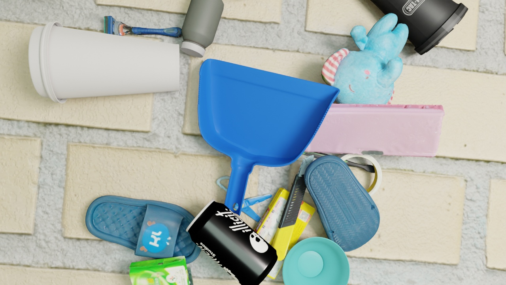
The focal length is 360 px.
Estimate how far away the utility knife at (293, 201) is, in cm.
64.8
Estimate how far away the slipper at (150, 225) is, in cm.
64.0
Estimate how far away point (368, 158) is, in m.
0.670
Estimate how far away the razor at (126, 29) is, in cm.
66.9
